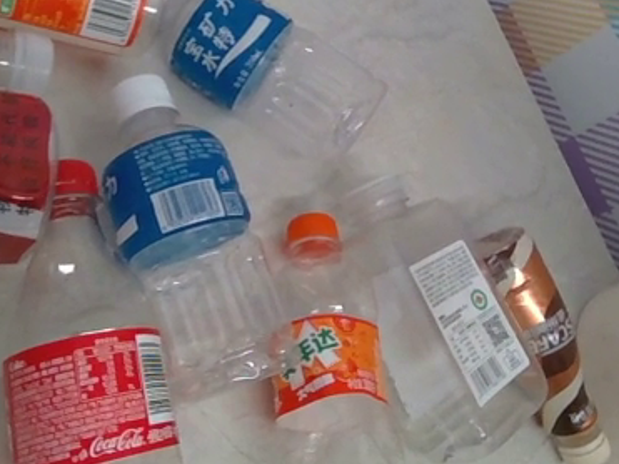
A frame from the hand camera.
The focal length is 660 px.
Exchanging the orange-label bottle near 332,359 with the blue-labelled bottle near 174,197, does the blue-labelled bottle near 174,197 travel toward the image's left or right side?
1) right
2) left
1)

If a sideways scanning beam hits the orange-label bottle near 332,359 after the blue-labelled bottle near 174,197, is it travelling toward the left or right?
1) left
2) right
2)

